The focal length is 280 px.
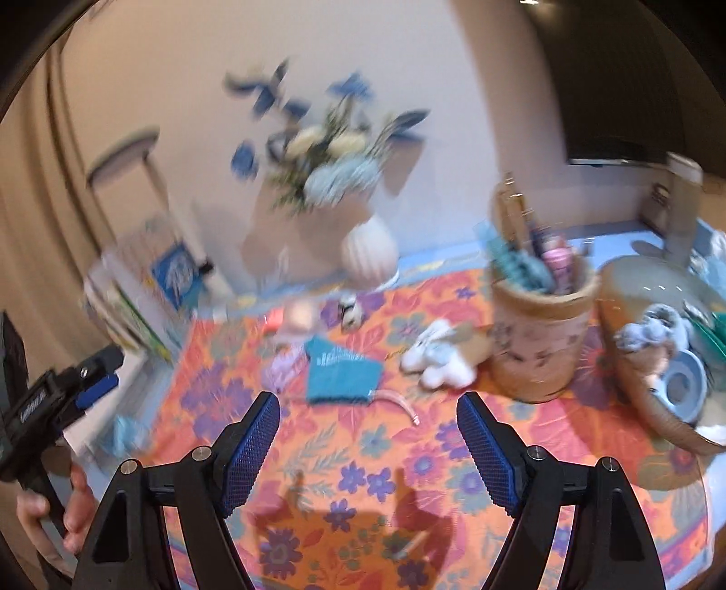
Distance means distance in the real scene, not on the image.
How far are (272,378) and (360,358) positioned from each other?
122 mm

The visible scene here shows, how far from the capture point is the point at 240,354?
0.451m

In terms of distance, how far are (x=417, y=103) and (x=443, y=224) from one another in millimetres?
233

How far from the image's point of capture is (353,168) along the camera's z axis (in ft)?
1.101

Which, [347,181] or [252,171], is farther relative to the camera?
[252,171]

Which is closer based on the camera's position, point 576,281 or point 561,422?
point 576,281

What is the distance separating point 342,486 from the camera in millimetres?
232

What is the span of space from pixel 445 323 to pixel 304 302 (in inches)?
8.75

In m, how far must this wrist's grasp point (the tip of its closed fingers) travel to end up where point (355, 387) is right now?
0.176

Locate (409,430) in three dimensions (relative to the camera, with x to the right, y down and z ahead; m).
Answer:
(0.042, 0.106, 0.259)

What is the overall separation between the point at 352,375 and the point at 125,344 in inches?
24.03

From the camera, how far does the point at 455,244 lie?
516 millimetres

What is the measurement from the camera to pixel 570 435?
7.44 inches

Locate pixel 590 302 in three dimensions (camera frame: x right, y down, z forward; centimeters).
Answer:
(16.6, -1.5, 15.9)

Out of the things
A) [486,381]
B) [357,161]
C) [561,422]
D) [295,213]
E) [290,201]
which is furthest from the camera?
[295,213]

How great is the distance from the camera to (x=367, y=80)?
1.083 ft

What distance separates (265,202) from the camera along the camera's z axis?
49.5 centimetres

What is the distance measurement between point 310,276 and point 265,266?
0.349 ft

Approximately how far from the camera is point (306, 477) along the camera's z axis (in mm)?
249

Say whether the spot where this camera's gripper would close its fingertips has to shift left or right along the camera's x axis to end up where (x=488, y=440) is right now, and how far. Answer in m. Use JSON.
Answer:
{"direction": "right", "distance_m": 0.042}

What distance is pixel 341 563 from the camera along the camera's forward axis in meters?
0.171

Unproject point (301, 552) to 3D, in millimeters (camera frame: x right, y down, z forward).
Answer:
(-58, 207, 184)

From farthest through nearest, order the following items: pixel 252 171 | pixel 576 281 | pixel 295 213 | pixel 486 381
1. pixel 295 213
2. pixel 252 171
3. pixel 486 381
4. pixel 576 281

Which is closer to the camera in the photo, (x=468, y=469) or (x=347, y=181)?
(x=468, y=469)

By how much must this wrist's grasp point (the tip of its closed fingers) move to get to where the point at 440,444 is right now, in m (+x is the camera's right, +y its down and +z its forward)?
(0.068, 0.077, 0.107)

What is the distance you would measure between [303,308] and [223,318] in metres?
0.235

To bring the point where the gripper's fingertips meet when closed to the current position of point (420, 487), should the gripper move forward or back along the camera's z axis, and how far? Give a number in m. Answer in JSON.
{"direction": "forward", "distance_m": 0.082}
